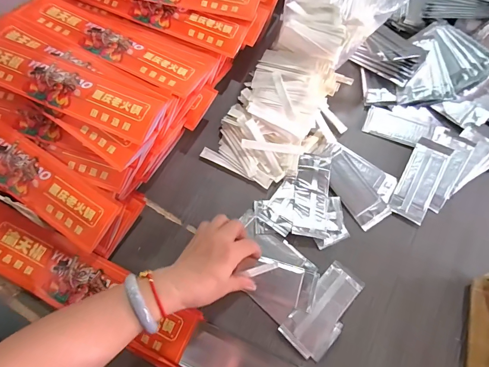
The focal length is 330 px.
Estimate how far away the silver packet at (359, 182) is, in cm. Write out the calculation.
Endpoints: (330, 174), (391, 212)
Physical size ≈ 10.6 cm
Size in the image = √((391 - 330)² + (212 - 174)²) = 72 px
Distance from the camera = focal length × physical size / size in the image = 330 × 10.6 / 72 = 48.6 cm
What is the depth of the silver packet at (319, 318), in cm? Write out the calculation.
Endpoints: (354, 277), (294, 348)
Physical size ≈ 11.9 cm
Size in the image = √((354 - 294)² + (348 - 277)²) = 93 px
Distance from the camera = focal length × physical size / size in the image = 330 × 11.9 / 93 = 42.2 cm
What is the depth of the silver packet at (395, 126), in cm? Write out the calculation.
Endpoints: (367, 111), (433, 132)
Physical size ≈ 10.9 cm
Size in the image = √((433 - 367)² + (132 - 111)²) = 69 px
Distance from the camera = focal length × physical size / size in the image = 330 × 10.9 / 69 = 52.1 cm
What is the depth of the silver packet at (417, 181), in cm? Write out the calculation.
Endpoints: (436, 142), (403, 217)
Physical size ≈ 12.1 cm
Size in the image = √((436 - 403)² + (217 - 142)²) = 82 px
Distance from the camera = focal length × physical size / size in the image = 330 × 12.1 / 82 = 48.7 cm
